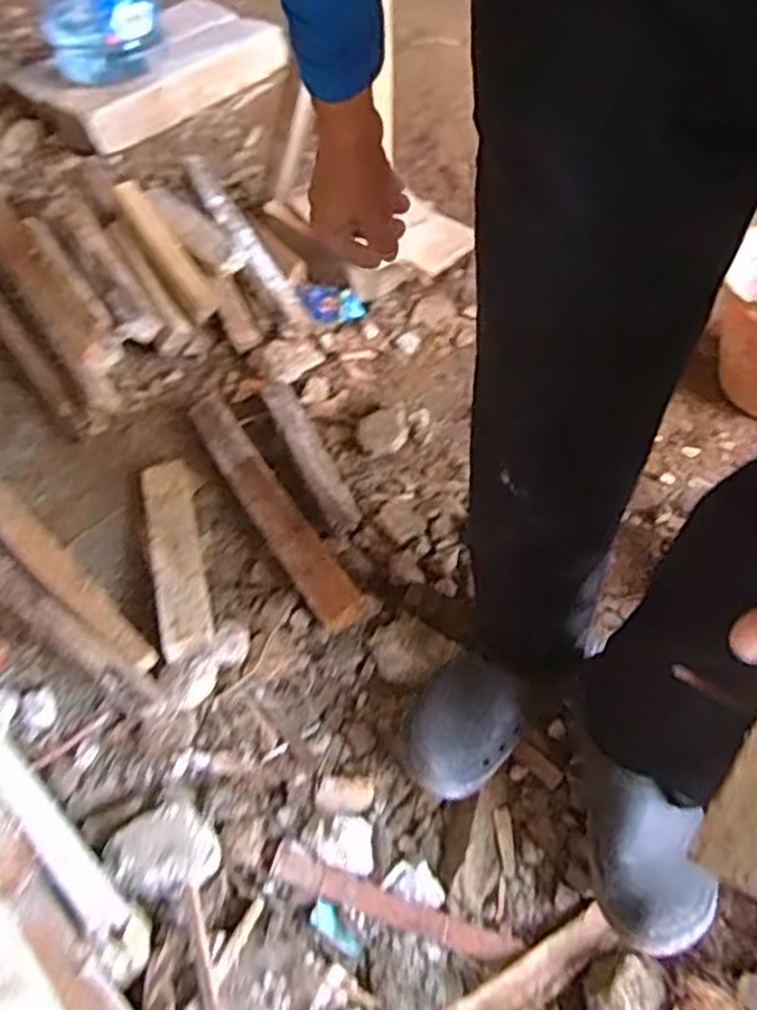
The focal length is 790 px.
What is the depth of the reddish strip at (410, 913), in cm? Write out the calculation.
Opposite edges: (274, 856), (513, 956)
True span ≈ 25.8 cm
Span in pixels = √((513 − 274)² + (956 − 856)²) = 259 px
Distance from the camera = focal length × true span ÷ span in pixels = 790 × 25.8 ÷ 259 = 78.7 cm
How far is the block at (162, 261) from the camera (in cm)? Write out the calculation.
Opposite edges: (116, 185), (210, 316)
True span ≈ 27.3 cm
Span in pixels = √((210 − 116)² + (316 − 185)²) = 161 px
Distance from the camera = focal length × true span ÷ span in pixels = 790 × 27.3 ÷ 161 = 134.0 cm
